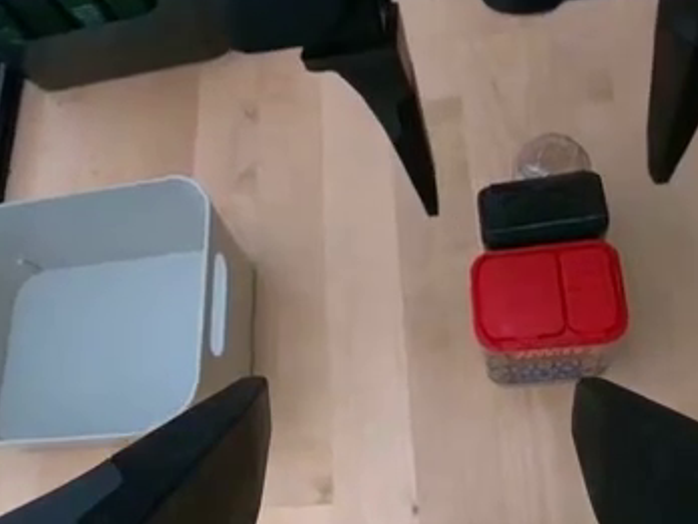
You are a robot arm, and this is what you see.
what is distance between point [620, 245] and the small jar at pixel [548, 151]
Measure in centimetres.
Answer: 7.7
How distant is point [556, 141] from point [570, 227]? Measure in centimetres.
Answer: 6.2
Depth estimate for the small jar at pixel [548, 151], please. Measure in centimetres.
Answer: 33.3
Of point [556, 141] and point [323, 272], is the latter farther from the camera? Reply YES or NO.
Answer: YES
